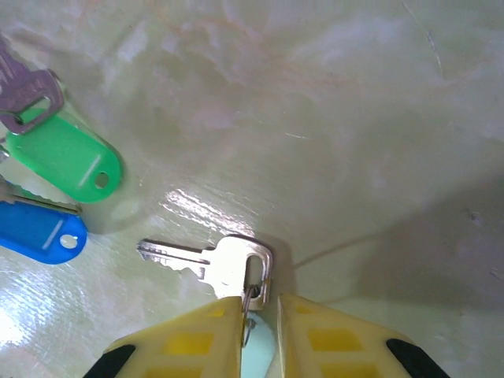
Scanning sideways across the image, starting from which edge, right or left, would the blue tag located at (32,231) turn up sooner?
left

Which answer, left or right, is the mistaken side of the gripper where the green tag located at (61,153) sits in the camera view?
right

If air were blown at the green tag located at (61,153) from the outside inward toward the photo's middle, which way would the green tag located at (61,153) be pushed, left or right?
right

